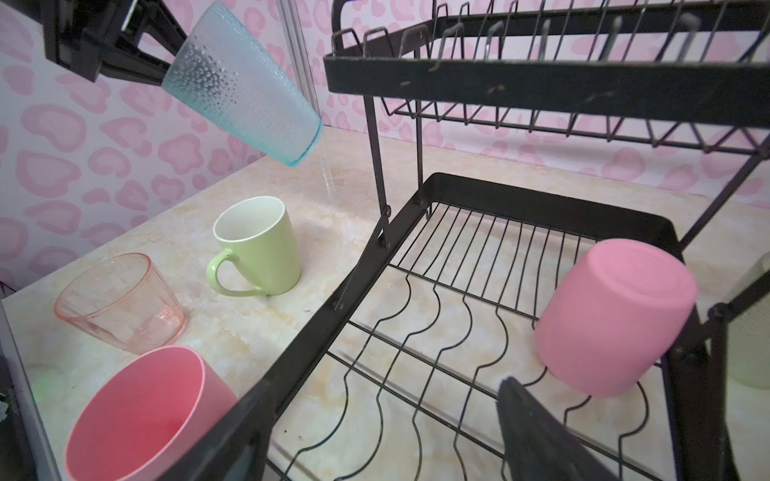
Input: Gripper shoves the opaque pink tumbler seen at (616, 313) sideways, camera view: which way does it go, left or right?
A. left
B. right
Output: B
Input: After exchanging the positions of the frosted teal tumbler seen at (225, 77) and the pale-green mug, would the camera see the pale-green mug as the more distant of the two?
A. yes
B. no
Output: B
Input: If the photo were flipped upside down, which of the pale-green mug or the frosted teal tumbler seen at (225, 77) would end up nearer the top edge?
A. the pale-green mug
B. the frosted teal tumbler
Output: A
Input: To guard the opaque pink tumbler seen at (616, 313) against a sideways collision with the frosted teal tumbler seen at (225, 77), on which side of the opaque pink tumbler seen at (616, 313) should a bumper go, left or right?
A. left
B. right
Output: A
Input: Would swinging the camera right bring the pale-green mug closer to the middle of the image?
A. yes
B. no
Output: B
Input: Which direction of camera yaw, left or right, would take the frosted teal tumbler seen at (225, 77) farther from the middle of the image?
A. left
B. right
Output: B
